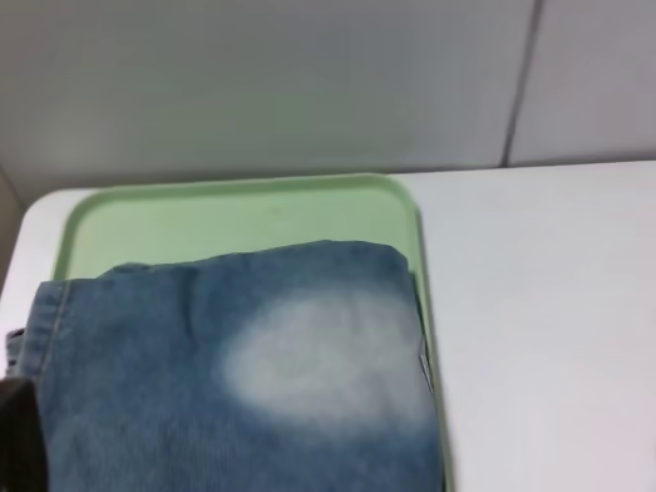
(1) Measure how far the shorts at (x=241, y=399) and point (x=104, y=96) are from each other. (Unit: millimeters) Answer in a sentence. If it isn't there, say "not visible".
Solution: distance from the shorts at (x=241, y=399) to point (x=104, y=96) is roughly 235mm
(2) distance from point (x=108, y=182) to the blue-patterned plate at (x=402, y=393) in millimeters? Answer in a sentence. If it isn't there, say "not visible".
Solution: not visible
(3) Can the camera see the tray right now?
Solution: Yes
